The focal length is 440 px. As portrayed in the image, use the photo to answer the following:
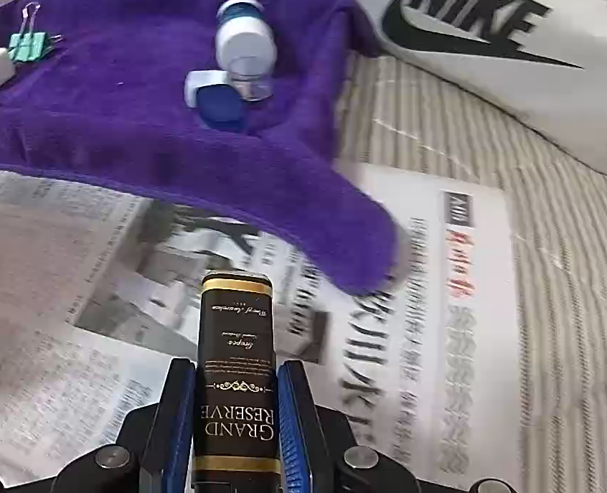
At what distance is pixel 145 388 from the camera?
0.465 ft

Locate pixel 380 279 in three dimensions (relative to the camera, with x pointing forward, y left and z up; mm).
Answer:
(168, -30, -12)

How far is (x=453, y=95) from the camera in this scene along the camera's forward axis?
296 mm

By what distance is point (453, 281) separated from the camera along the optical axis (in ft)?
0.590

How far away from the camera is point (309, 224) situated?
176mm

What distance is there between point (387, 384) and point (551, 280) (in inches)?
4.15

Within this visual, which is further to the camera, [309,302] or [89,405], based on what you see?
[309,302]

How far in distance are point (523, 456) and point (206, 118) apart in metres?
0.190

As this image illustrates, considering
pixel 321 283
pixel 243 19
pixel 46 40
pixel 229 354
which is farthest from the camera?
pixel 46 40

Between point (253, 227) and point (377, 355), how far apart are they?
79 mm

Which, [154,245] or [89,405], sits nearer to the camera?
[89,405]

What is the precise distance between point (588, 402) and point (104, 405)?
0.633ft

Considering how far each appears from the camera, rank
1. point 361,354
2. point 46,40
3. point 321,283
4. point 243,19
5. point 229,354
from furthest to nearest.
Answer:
1. point 46,40
2. point 243,19
3. point 321,283
4. point 361,354
5. point 229,354

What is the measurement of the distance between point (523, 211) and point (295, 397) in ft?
0.594

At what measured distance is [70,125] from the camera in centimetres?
18.1

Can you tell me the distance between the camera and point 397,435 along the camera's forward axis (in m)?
0.138

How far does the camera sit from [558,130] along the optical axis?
0.260m

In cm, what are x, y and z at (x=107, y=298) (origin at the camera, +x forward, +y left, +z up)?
(16.5, 7.9, -2.1)

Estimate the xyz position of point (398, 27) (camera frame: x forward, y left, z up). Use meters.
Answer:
(0.291, -0.074, 0.159)

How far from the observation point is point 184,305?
167 millimetres

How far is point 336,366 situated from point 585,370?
11.5 cm

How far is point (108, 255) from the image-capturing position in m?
0.179

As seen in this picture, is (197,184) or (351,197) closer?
(351,197)
